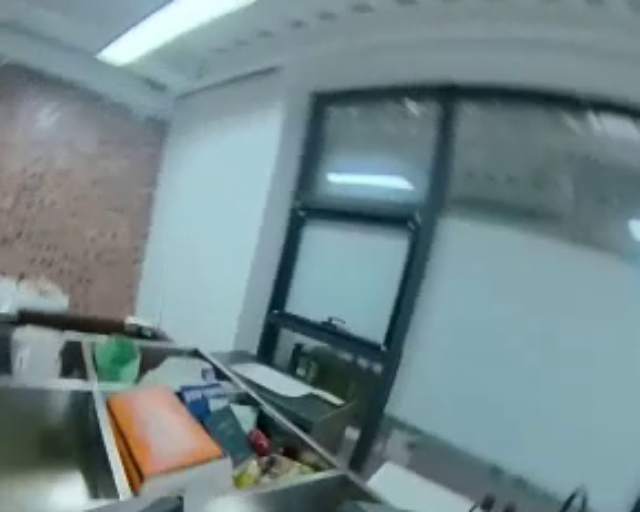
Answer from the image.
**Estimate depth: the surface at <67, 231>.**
2.29 metres

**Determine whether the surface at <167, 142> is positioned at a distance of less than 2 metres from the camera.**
No

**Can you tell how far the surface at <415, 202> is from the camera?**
2.06 metres

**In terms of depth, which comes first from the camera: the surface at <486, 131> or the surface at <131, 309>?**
The surface at <486, 131>

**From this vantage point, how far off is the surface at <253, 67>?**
2.39 metres

